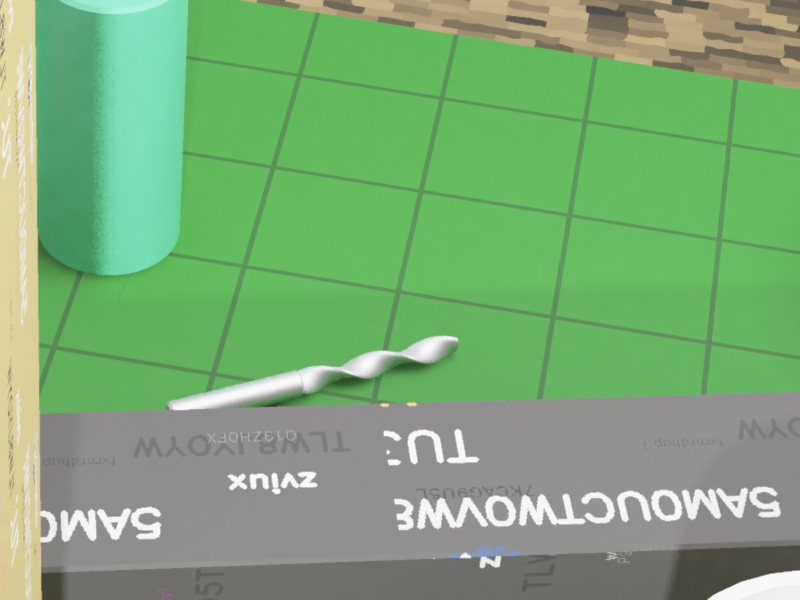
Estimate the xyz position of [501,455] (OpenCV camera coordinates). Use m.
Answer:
(0.021, 0.032, 0.570)

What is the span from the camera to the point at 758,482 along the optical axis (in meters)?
0.571

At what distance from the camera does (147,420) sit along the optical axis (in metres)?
0.569

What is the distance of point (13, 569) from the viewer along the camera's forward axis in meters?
0.422

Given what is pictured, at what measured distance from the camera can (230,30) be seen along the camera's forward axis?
72.5cm

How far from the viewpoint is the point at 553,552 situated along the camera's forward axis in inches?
21.76

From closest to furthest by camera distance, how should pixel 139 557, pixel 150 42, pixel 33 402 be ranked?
1. pixel 33 402
2. pixel 139 557
3. pixel 150 42

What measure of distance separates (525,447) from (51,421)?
0.098 metres

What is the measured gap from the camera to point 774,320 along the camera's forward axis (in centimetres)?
66.1

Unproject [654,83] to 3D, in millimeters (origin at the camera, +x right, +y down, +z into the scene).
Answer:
(67, -57, 724)

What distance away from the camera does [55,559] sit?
0.540m

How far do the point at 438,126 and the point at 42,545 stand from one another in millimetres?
202

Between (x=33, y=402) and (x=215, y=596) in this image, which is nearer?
(x=33, y=402)

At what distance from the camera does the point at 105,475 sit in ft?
1.828

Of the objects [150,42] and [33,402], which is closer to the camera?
[33,402]

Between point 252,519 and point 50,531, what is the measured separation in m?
0.040

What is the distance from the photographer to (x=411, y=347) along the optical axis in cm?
63.9

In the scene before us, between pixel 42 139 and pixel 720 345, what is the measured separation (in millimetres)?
166

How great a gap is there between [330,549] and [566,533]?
4.8cm

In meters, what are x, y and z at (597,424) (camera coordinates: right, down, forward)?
(0.041, 0.026, 0.579)

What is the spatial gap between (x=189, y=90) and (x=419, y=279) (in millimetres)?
88

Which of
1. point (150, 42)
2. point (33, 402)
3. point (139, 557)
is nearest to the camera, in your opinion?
point (33, 402)

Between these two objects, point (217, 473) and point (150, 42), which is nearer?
point (217, 473)
